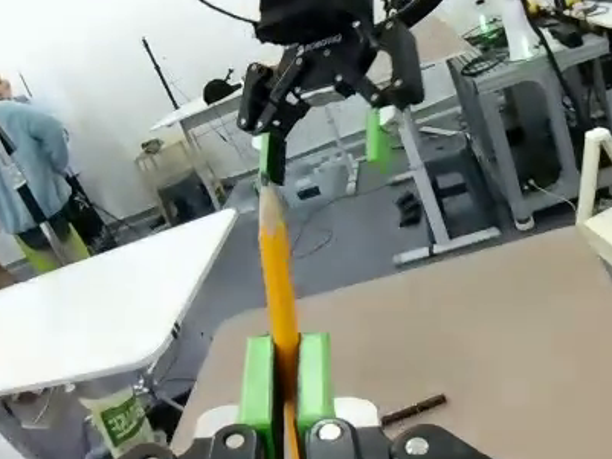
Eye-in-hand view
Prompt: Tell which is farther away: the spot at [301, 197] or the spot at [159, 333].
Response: the spot at [301, 197]

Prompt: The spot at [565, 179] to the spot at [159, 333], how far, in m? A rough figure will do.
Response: about 2.0 m

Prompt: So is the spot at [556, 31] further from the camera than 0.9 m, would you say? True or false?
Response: true

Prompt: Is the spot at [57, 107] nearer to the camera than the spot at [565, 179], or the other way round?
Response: the spot at [565, 179]

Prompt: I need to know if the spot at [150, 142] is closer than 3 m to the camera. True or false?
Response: false

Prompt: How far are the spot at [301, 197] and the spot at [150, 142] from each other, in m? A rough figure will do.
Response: about 1.4 m

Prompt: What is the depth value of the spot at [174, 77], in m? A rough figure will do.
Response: about 4.2 m

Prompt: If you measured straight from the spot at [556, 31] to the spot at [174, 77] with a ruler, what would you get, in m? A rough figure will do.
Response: about 3.0 m

